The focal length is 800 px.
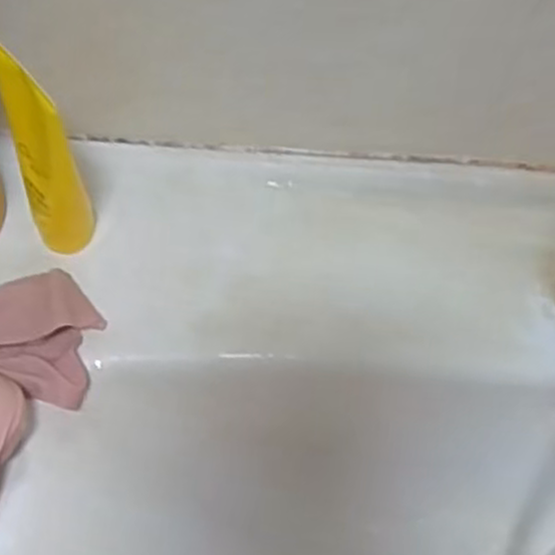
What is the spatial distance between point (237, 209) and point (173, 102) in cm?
7.9

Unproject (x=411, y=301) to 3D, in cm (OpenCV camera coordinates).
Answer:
(8.1, 1.7, 51.3)

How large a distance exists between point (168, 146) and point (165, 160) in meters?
0.016

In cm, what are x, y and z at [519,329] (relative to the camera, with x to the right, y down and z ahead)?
(14.6, 3.5, 52.0)

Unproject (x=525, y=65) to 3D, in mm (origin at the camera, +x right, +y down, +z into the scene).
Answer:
(132, -113, 484)

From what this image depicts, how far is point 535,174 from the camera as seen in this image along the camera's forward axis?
1.811ft

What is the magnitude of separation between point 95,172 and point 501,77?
0.257 meters

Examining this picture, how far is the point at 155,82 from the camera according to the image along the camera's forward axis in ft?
1.674

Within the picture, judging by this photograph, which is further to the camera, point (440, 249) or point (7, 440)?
point (440, 249)

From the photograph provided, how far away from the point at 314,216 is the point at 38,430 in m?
0.223

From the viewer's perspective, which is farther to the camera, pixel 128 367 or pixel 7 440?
pixel 128 367

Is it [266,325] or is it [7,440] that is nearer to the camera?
[7,440]

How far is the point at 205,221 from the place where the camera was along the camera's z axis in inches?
20.85

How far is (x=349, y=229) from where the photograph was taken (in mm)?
528

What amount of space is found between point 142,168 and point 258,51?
0.386ft

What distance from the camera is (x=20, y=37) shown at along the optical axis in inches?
19.18

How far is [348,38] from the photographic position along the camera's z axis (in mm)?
459

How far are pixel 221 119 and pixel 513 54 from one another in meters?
0.174

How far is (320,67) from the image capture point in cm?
48.0

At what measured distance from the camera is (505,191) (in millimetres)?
547

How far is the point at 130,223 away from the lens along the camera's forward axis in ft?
1.740
